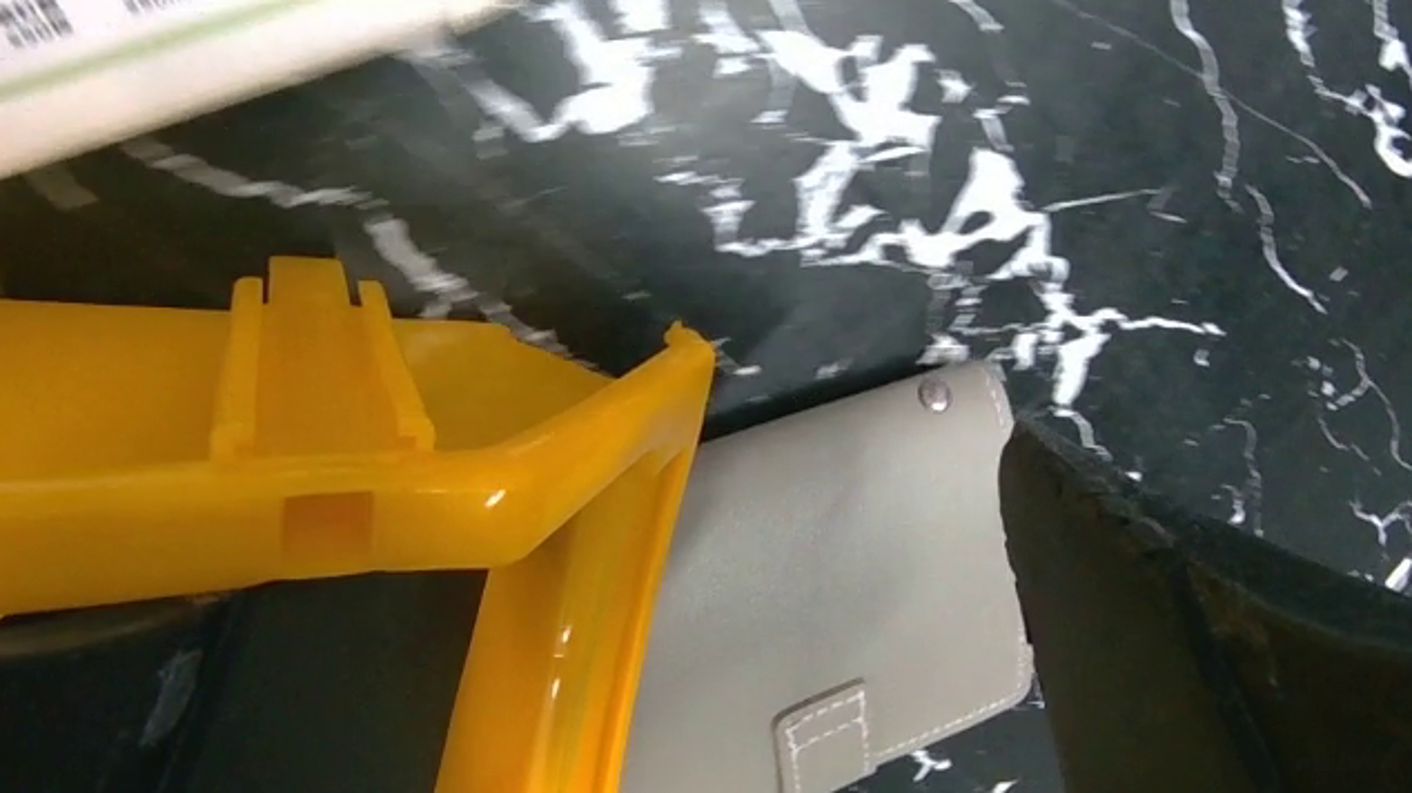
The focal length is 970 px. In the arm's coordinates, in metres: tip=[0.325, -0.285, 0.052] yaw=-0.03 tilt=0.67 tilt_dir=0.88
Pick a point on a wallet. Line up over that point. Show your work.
Wallet: pixel (838, 651)
Spot straight below the gripper: (666, 353)
Error right in the image ≈ 0.025 m
Error up in the image ≈ -0.059 m
Image right, in the arm's axes = (cos(yaw), sin(yaw)) = (cos(-0.03), sin(-0.03)) = (1.000, -0.030)
Image up, in the arm's axes = (-sin(yaw), cos(yaw)) = (0.030, 1.000)
Move = error right × image right + error up × image up = 0.025 × (1.000, -0.030) + (-0.059) × (0.030, 1.000) = (0.023, -0.060) m
New position = tip + move = (0.325, -0.285) + (0.023, -0.060) = (0.348, -0.345) m
Length of the move = √(0.023² + (-0.060)²) = 0.064 m
Already lined up (within 0.02 m)? 0.064 ≥ 0.02, so no
